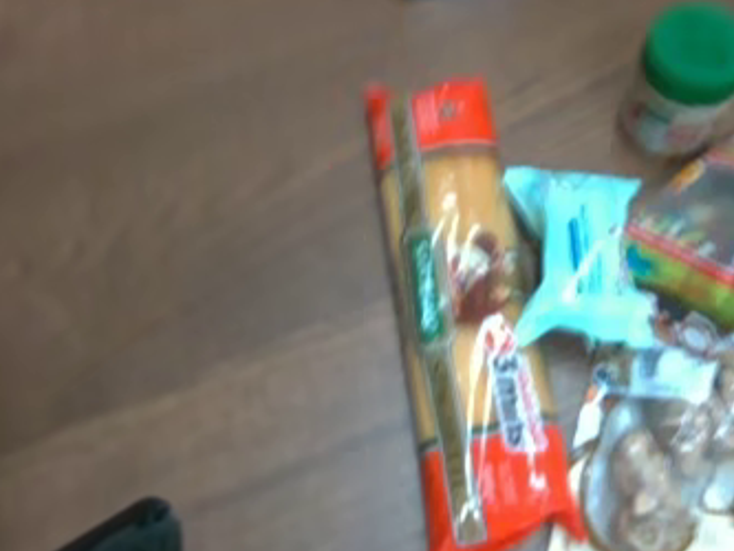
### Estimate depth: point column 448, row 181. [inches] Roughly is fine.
17in from the camera.

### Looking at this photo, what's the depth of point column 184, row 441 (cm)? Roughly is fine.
That's 44cm.

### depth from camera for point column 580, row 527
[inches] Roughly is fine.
The camera is 14in from point column 580, row 527.

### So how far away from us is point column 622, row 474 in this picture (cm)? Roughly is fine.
About 37cm from the camera.

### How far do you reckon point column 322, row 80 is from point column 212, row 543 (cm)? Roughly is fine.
Approximately 32cm.

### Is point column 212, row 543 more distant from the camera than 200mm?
yes

